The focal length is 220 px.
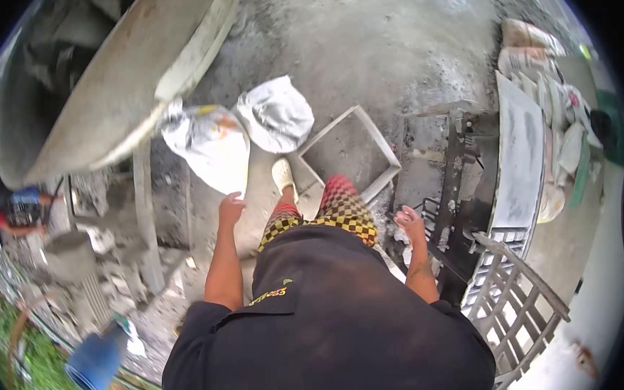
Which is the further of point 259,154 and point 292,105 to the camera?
point 259,154

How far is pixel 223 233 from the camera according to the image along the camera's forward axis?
53.9 centimetres

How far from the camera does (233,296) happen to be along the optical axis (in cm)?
38.6

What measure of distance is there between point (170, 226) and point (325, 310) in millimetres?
1464

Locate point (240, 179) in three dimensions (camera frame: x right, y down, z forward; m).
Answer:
(-0.397, -0.091, 1.204)

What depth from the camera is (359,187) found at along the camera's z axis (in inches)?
54.35

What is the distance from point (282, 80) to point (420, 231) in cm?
102.2

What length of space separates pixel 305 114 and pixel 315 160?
0.308 metres

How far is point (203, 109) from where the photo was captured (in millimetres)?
846

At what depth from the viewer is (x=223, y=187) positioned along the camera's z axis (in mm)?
1156

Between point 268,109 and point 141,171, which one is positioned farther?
point 268,109

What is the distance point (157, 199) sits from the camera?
1.231 metres

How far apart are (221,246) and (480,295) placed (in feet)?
2.720

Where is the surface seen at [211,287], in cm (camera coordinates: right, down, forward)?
(-20.3, 18.5, 39.0)

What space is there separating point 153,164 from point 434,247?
1703 mm

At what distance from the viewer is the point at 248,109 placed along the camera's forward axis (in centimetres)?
89.3

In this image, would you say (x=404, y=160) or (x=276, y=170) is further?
(x=404, y=160)

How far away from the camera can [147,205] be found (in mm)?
756

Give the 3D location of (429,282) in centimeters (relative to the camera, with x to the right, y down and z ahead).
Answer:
(26.8, 18.9, 41.9)

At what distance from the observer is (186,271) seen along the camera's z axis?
1265 mm

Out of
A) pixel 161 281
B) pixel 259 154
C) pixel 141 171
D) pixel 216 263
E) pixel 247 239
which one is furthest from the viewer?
pixel 247 239

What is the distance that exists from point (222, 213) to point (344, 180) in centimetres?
43.4

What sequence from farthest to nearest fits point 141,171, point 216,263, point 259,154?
point 259,154 > point 141,171 > point 216,263
